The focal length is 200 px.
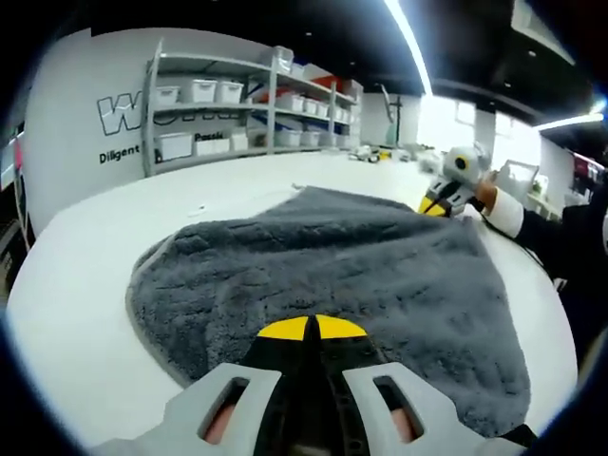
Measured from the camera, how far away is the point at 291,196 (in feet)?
1.29

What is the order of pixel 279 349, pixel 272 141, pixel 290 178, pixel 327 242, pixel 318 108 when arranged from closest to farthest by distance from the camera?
1. pixel 279 349
2. pixel 327 242
3. pixel 290 178
4. pixel 272 141
5. pixel 318 108

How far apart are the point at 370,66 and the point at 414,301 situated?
200.30 inches

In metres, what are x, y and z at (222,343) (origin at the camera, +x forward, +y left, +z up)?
(0.097, 0.050, -0.068)

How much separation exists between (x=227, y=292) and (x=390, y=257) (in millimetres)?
149

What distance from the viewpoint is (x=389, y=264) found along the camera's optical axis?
174 mm

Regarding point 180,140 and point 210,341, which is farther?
point 180,140

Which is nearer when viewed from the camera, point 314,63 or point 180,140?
point 180,140

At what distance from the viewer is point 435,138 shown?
4596mm

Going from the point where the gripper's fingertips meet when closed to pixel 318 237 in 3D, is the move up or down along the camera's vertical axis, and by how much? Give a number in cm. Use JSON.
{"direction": "up", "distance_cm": 4.0}

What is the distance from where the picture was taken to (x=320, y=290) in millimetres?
141

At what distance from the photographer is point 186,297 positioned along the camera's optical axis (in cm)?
11.9

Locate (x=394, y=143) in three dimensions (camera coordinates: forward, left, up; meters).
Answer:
(1.943, -0.962, 0.924)

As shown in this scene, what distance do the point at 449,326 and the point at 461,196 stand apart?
26.9cm

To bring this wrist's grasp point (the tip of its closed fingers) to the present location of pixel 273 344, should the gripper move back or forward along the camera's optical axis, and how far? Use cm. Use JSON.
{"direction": "back", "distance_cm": 4.4}

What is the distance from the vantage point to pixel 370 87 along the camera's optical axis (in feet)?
15.78

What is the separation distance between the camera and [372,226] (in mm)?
217

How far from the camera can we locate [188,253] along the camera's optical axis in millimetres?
160

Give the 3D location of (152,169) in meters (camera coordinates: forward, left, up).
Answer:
(1.418, 1.451, 0.544)

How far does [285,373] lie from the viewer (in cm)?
6.1

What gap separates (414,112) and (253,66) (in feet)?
16.70

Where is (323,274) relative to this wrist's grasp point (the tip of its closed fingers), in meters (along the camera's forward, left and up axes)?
(0.037, -0.016, 0.013)

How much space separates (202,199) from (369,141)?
619.3cm

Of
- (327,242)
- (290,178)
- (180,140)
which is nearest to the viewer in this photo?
(327,242)

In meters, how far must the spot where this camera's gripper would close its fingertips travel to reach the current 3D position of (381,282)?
0.07

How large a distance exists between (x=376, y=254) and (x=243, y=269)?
4.86 inches

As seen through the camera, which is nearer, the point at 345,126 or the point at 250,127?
the point at 250,127
